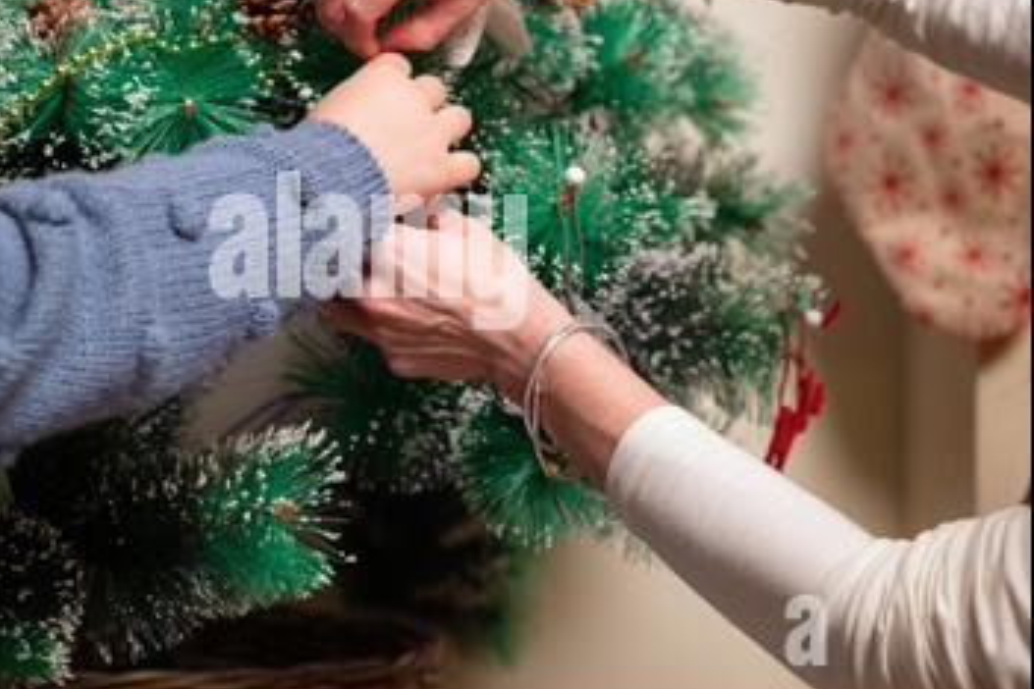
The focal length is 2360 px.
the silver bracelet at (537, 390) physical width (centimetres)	6.3
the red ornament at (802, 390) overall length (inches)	5.0
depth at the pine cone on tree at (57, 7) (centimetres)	153.6
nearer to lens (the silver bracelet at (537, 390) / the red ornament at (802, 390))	silver bracelet
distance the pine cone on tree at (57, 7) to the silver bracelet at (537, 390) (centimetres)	40.0
